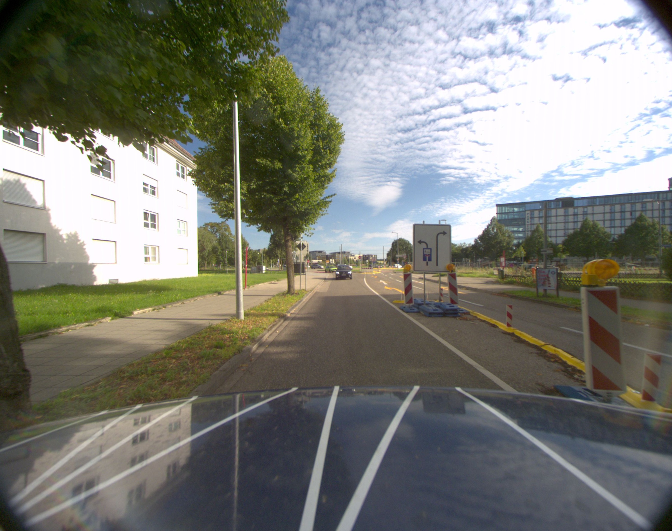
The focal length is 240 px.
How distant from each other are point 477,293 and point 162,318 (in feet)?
48.2

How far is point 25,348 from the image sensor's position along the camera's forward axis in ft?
14.3

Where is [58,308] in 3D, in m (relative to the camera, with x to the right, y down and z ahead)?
(-8.79, 1.29, 7.44)

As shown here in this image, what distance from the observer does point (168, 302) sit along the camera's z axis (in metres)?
8.93

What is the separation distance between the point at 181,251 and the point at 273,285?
1089cm

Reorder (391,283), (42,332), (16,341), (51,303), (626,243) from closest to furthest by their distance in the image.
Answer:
(16,341)
(42,332)
(51,303)
(391,283)
(626,243)

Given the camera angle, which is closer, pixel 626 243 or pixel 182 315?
pixel 182 315

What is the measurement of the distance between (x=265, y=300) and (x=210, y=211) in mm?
4423

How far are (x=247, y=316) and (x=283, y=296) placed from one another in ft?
14.0

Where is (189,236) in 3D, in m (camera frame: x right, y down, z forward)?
(-14.71, -3.13, 23.46)

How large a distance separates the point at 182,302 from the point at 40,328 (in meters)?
3.71

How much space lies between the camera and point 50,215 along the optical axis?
478 inches

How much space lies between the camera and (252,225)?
11.0 m

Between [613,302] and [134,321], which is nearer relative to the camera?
[134,321]

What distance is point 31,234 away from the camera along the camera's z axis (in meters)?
11.4

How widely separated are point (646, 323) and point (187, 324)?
1202 cm

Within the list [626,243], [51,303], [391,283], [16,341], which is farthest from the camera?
[626,243]

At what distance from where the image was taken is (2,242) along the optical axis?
10.4 metres

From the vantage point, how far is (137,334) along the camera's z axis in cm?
541

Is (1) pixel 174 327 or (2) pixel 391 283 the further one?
(2) pixel 391 283

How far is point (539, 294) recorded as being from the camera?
1052cm

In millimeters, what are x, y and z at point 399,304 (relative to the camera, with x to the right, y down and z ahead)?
(2523, 1441, 9512)

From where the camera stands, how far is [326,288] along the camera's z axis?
17522 millimetres
